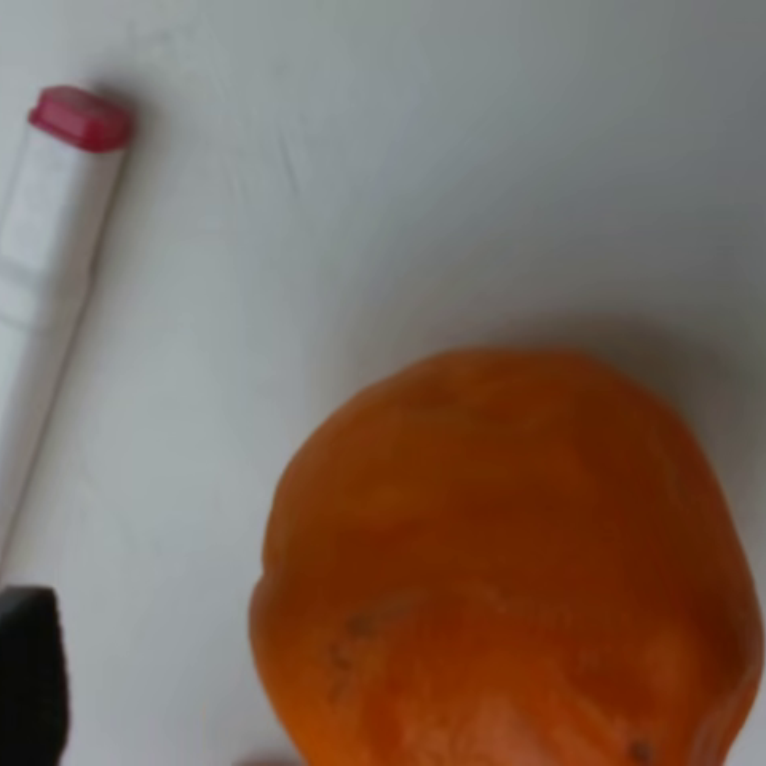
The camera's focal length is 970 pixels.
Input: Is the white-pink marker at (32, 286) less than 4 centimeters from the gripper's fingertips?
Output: no
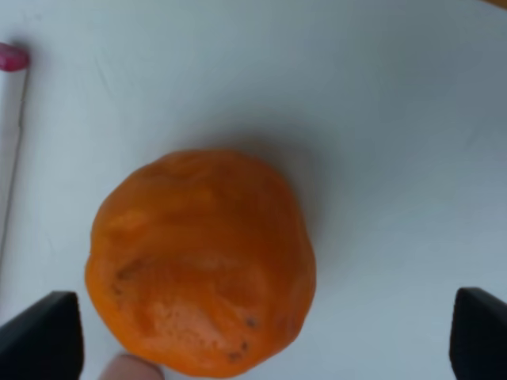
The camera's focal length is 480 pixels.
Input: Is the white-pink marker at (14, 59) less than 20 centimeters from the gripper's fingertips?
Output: yes
